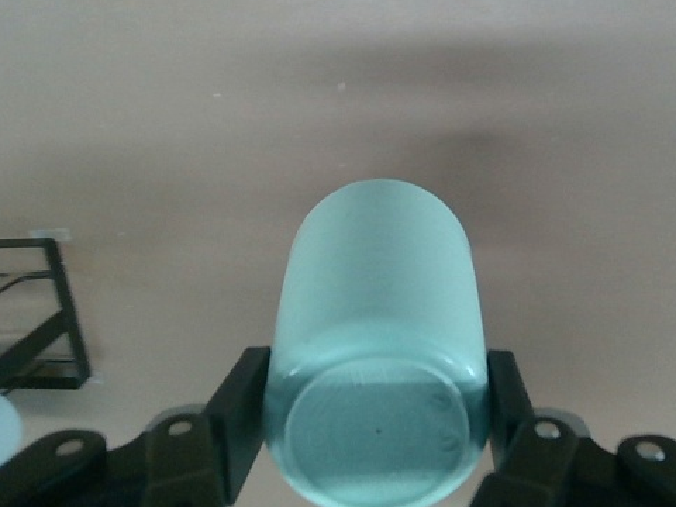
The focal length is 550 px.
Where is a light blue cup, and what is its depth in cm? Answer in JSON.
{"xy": [376, 390], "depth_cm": 12.7}
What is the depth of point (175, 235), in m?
0.415
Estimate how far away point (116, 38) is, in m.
0.371
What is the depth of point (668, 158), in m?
0.384
